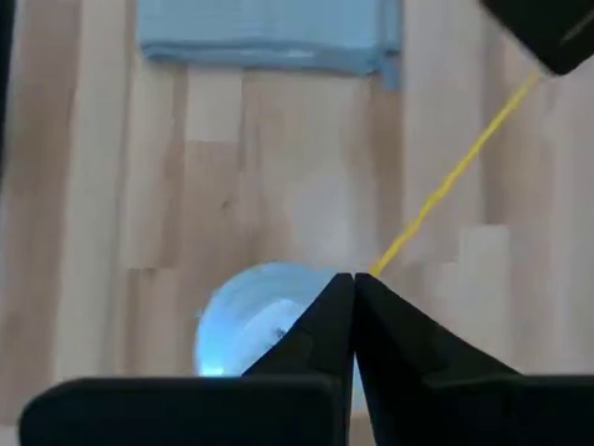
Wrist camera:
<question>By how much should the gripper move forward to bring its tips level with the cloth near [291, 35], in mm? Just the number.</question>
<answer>270</answer>
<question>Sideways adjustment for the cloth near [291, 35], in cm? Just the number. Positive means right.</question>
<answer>-3.2</answer>
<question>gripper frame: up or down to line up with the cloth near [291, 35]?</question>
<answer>up</answer>
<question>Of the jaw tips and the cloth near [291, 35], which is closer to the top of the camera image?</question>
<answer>the cloth near [291, 35]</answer>
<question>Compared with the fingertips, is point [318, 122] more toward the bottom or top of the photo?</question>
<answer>top</answer>
